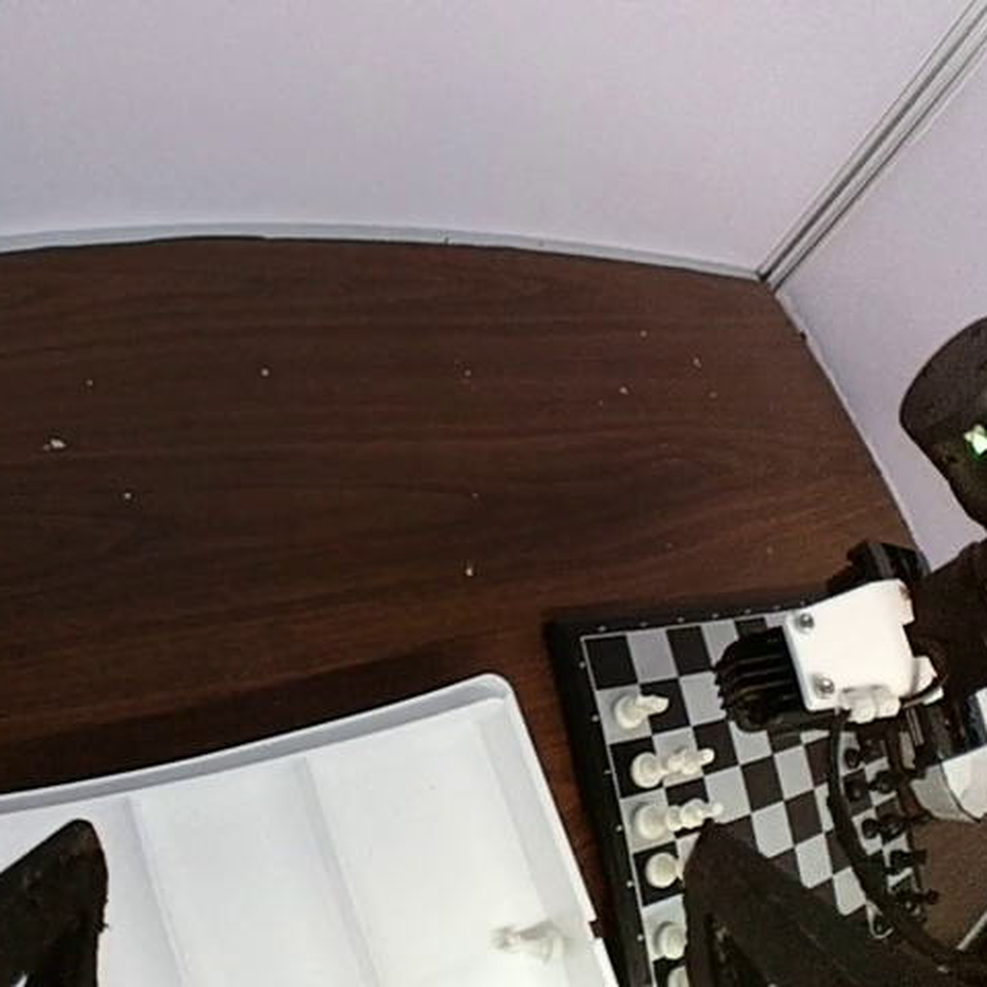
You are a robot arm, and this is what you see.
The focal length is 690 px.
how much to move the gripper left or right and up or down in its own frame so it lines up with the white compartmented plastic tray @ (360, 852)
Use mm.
17 to the left, 188 down
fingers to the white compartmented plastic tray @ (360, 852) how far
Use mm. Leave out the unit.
241
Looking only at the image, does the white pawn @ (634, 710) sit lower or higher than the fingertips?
Higher.
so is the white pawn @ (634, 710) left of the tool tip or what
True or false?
False.
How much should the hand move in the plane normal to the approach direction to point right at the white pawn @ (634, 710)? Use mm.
130 to the right, 157 down
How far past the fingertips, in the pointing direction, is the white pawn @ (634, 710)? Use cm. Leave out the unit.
22
